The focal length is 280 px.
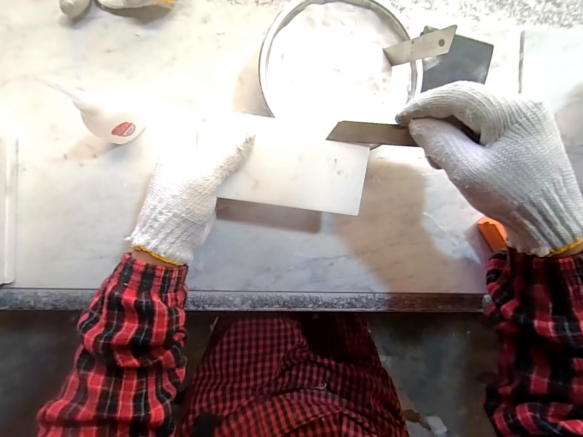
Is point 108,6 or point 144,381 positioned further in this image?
point 108,6

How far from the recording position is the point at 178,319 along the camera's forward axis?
0.779 feet

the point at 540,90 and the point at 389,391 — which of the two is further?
the point at 389,391

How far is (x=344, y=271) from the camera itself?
0.317 m

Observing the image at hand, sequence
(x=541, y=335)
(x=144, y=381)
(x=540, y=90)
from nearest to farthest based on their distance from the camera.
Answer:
(x=541, y=335) < (x=144, y=381) < (x=540, y=90)

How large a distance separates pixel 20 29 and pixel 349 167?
363mm

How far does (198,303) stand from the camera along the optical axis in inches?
12.49

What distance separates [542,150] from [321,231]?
0.193 metres

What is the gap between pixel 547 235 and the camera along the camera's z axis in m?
0.190

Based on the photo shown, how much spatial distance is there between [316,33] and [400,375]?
1.177 m

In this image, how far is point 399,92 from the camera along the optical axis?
273 millimetres

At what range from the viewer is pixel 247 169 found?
25.3cm

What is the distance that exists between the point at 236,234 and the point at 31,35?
293mm

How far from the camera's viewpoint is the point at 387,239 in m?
0.322

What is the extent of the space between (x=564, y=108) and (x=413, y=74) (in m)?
0.215

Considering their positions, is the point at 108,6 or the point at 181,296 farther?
the point at 108,6

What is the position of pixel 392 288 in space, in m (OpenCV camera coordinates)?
(0.115, 0.079, 0.322)

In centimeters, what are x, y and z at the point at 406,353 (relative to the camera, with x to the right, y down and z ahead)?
(44.0, 51.7, 108.8)

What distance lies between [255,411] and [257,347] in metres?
0.085

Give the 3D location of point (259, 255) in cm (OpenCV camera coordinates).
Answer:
(-3.5, 4.1, 31.1)

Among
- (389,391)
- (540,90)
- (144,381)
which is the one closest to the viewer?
(144,381)

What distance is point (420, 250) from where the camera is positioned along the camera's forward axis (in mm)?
326

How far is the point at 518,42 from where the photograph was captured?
1.086 ft
